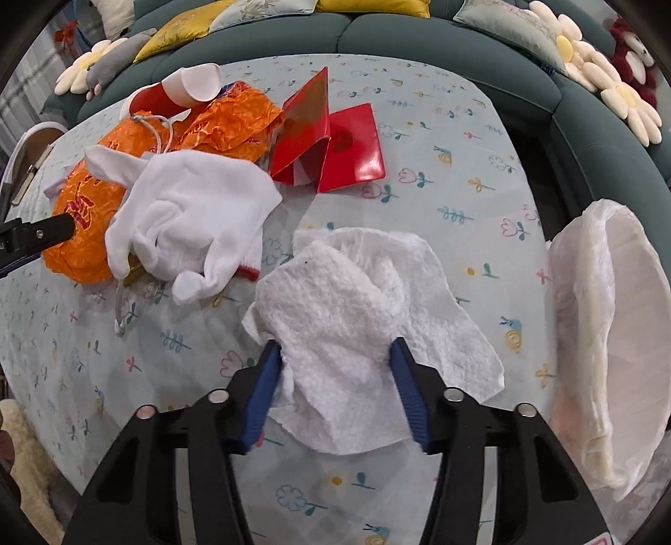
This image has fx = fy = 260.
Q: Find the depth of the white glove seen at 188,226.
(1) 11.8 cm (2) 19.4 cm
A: (1)
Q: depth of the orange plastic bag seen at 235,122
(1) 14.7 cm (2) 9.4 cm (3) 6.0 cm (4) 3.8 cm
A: (1)
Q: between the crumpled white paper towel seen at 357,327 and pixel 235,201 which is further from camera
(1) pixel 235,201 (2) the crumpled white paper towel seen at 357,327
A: (1)
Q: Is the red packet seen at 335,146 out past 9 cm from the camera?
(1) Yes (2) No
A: (1)
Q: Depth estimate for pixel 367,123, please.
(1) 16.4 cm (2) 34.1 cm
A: (1)
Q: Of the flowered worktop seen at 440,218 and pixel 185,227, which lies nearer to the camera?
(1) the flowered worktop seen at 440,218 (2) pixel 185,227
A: (2)
